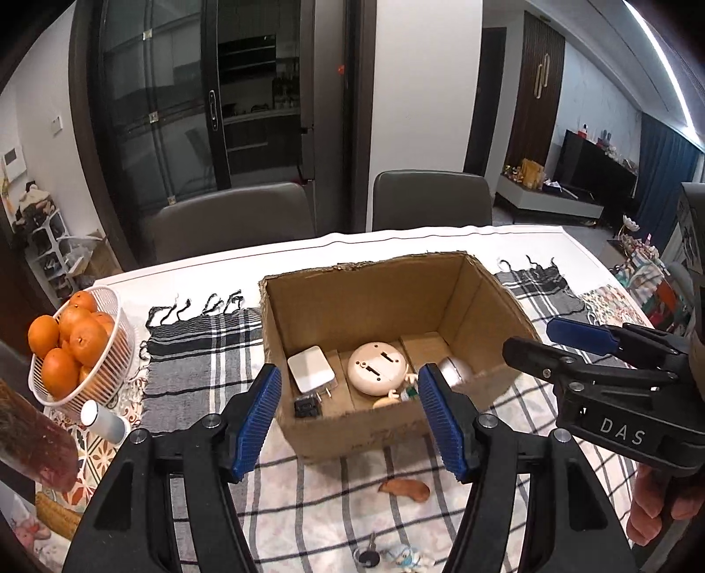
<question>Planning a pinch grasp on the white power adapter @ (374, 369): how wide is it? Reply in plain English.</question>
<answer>Around 6.9 cm across.</answer>
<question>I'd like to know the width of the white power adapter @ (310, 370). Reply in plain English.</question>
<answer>I'd say 4.5 cm.</answer>
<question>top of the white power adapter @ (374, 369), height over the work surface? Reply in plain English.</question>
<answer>Its top is 4.3 cm up.</answer>
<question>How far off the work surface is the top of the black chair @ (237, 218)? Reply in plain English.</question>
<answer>Its top is 9.9 cm up.</answer>
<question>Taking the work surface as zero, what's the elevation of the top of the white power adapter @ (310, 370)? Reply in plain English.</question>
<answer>It reaches 3.8 cm.</answer>
